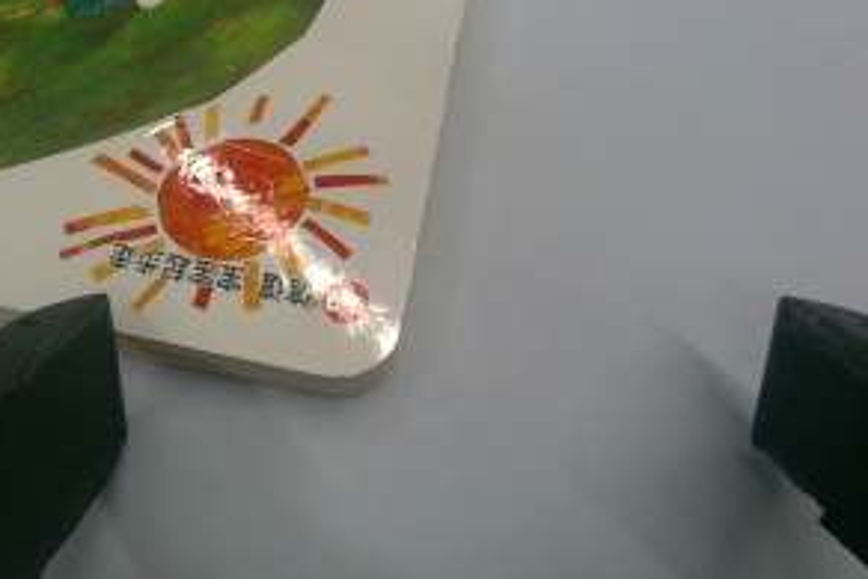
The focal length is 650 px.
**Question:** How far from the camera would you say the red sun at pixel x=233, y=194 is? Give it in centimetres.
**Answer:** about 10.8 centimetres

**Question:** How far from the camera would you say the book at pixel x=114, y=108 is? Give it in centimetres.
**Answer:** about 11.8 centimetres

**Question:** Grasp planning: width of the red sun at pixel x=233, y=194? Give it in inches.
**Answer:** about 1.0 inches

